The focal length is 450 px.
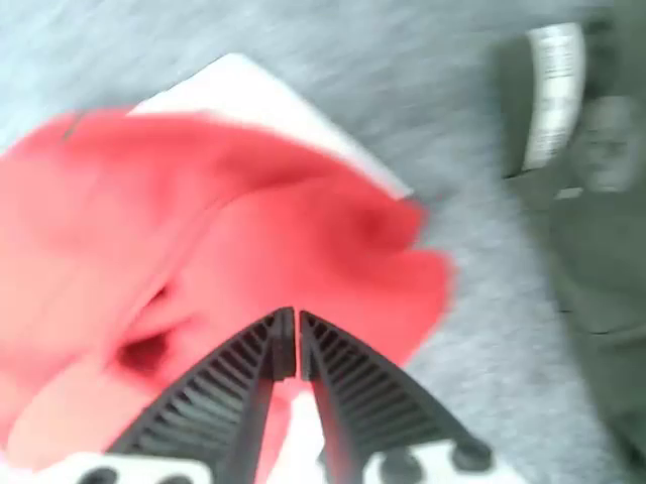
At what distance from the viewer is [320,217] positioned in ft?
0.475

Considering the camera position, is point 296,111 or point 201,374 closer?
point 201,374

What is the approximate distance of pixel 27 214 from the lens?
0.523ft

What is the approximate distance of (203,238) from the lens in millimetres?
140

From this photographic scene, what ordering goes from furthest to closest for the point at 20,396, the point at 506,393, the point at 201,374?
1. the point at 506,393
2. the point at 20,396
3. the point at 201,374

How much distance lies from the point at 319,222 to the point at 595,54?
0.461ft

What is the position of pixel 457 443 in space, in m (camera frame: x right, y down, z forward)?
(0.023, 0.034, 0.078)

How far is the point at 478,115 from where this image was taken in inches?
7.78

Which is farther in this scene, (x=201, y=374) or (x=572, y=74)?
(x=572, y=74)

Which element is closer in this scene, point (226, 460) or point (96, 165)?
point (226, 460)

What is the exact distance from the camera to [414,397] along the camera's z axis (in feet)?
0.298

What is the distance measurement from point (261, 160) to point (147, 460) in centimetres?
10.4

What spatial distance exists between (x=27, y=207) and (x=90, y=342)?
0.170 ft

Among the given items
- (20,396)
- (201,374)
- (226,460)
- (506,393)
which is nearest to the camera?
(226,460)

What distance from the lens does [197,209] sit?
0.461 feet

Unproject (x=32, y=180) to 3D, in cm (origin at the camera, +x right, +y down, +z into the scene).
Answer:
(-9.8, -2.1, 15.6)

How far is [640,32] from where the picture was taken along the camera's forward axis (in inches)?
7.26

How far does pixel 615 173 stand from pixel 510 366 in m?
0.098

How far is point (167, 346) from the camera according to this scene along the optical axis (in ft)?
0.512

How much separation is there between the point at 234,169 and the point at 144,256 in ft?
0.131

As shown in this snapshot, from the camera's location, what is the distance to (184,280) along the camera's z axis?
14.4cm

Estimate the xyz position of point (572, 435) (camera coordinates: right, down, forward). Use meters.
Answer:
(0.121, 0.093, 0.220)

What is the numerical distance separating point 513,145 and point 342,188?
0.088 metres
